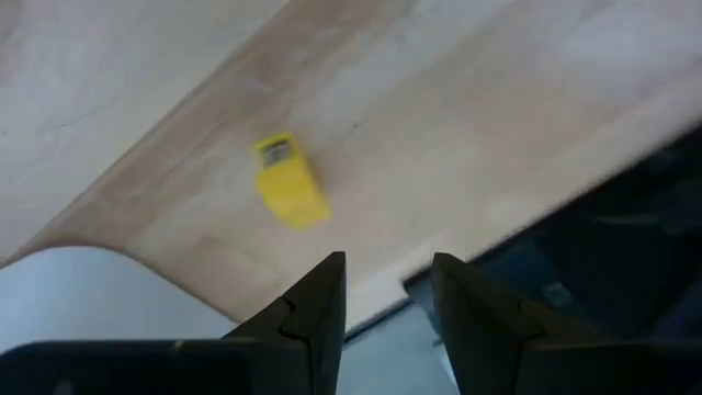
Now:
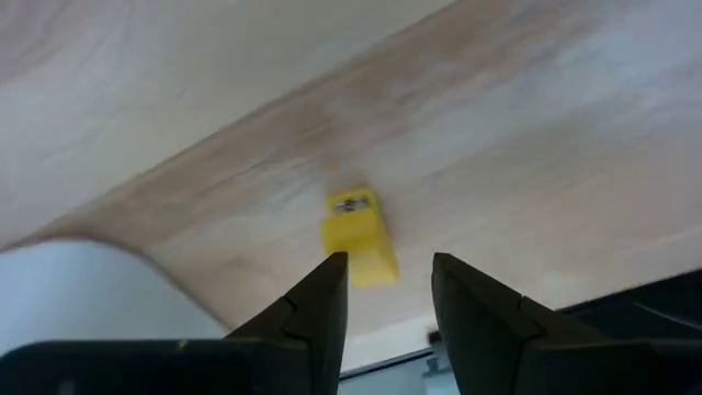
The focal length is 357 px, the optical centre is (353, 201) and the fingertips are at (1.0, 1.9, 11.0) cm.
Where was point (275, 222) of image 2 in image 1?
[227, 195]
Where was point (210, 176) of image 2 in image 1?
[163, 164]
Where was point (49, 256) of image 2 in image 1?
[42, 266]
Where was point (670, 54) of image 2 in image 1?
out of view
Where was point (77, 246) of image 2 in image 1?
[65, 253]
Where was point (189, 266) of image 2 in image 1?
[165, 253]
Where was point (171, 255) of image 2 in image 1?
[147, 245]
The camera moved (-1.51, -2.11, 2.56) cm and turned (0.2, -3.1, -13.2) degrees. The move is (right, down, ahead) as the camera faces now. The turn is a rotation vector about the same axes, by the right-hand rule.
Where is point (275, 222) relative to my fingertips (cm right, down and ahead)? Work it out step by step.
Match in image 1: (227, 195)
Lens distortion: small
Without the rotation = (227, 195) rotated by (-0.2, 3.1, 13.2) degrees = (253, 170)
Disparity in y = 170 - 222 = -52 px
Pixels from centre = 170 - 201 = -31 px
Depth = (focal length * move down - pixels from centre * move ahead) / disparity = (357 * (-2.11) - (-31) * 2.56) / (-52) = (-753.27 - (-79.36)) / (-52) = -673.91 / (-52) = 13.0 cm
Right of the camera = (x - centre x) * depth / focal length = (275 - 353) * 13.0 / 357 = -2.8 cm
Down from the camera = (y - centre y) * depth / focal length = (222 - 201) * 13.0 / 357 = 0.8 cm
From the fingertips = (right, down, depth) - fingertips = (-2.8, 0.8, 13.0) - (1.0, 1.9, 11.0) = (-3.8, -1.1, 2.0) cm
Between the fingers? no
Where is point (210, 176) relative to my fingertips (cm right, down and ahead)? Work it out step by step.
Match in image 1: (163, 164)
Lens distortion: small
Without the rotation = (163, 164) rotated by (-0.2, 3.1, 13.2) degrees = (200, 127)
Disparity in y = 127 - 176 = -49 px
Pixels from centre = 127 - 201 = -74 px
Depth = (focal length * move down - pixels from centre * move ahead) / disparity = (357 * (-2.11) - (-74) * 2.56) / (-49) = (-753.27 - (-189.44)) / (-49) = -563.83 / (-49) = 11.5 cm
Right of the camera = (x - centre x) * depth / focal length = (210 - 353) * 11.5 / 357 = -4.6 cm
Down from the camera = (y - centre y) * depth / focal length = (176 - 201) * 11.5 / 357 = -0.8 cm
From the fingertips = (right, down, depth) - fingertips = (-4.6, -0.8, 11.5) - (1.0, 1.9, 11.0) = (-5.6, -2.7, 0.5) cm
Between the fingers? no
